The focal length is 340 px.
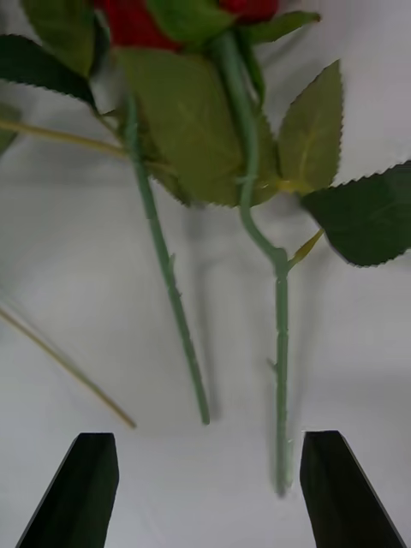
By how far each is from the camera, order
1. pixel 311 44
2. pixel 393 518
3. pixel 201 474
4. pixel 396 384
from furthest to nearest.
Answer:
1. pixel 201 474
2. pixel 393 518
3. pixel 396 384
4. pixel 311 44

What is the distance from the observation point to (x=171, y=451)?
0.781ft

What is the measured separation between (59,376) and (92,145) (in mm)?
170

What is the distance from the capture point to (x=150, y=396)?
0.226 metres

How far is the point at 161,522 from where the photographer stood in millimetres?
274

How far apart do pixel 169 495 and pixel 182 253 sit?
0.650 feet

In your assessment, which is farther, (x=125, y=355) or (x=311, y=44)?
(x=125, y=355)

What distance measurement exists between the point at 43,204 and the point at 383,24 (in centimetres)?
18.4

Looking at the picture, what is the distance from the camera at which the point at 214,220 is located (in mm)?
168

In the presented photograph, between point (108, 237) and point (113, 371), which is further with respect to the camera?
point (113, 371)

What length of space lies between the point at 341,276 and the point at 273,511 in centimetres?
17.6

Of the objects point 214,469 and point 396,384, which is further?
point 214,469

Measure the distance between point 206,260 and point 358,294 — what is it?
0.075m

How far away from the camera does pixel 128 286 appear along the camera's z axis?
199 millimetres

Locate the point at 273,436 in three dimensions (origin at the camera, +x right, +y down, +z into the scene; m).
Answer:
(0.044, 0.098, 0.203)

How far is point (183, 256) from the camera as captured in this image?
180mm

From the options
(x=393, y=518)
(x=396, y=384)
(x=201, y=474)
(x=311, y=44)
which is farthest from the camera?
(x=201, y=474)

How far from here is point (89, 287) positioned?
20.9 cm

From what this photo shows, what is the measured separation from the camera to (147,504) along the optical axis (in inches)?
10.67

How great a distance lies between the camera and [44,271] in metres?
0.217

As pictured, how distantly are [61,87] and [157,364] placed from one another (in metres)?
0.157

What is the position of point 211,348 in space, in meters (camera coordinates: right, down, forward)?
(0.006, 0.042, 0.195)

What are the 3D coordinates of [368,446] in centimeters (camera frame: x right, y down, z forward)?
(9.3, 9.5, 18.4)
